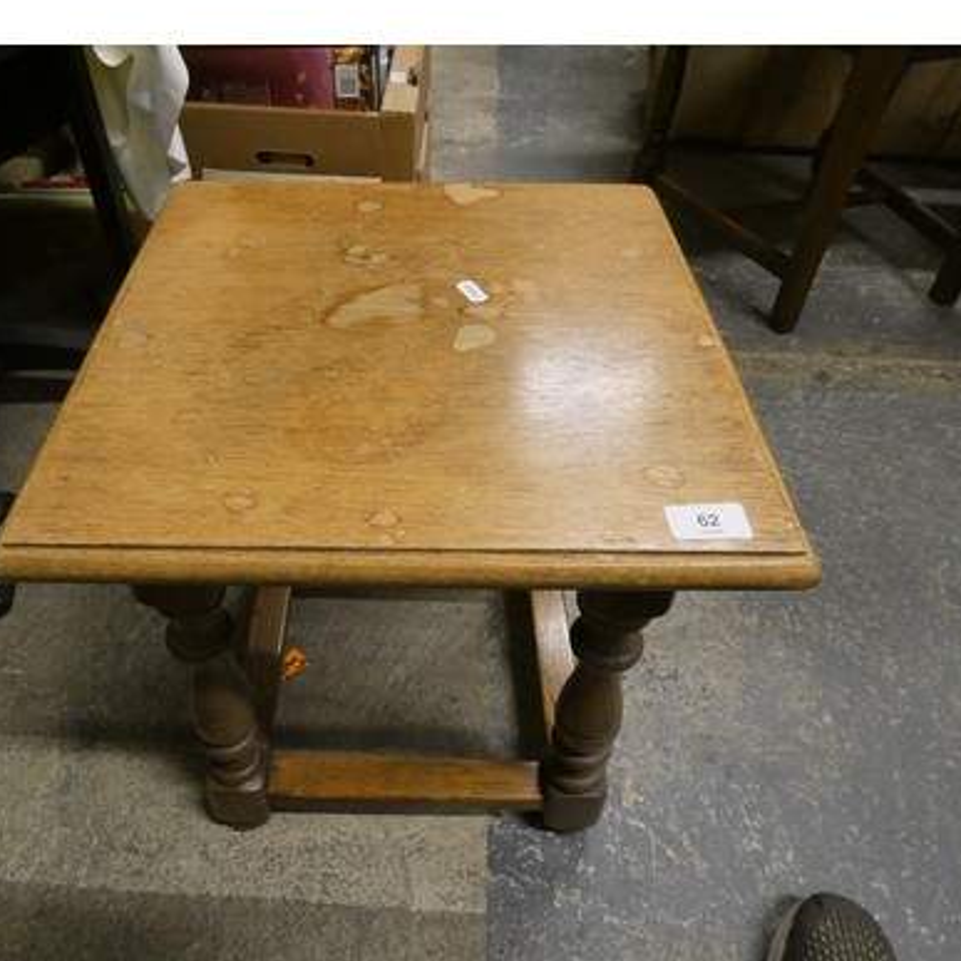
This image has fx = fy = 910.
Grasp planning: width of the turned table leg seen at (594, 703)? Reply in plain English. The turned table leg seen at (594, 703) has a width of 4.6 cm.
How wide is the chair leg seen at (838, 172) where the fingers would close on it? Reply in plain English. A grasp on the chair leg seen at (838, 172) requires a jaw opening of about 4.5 cm.
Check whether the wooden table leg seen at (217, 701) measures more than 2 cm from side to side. Yes
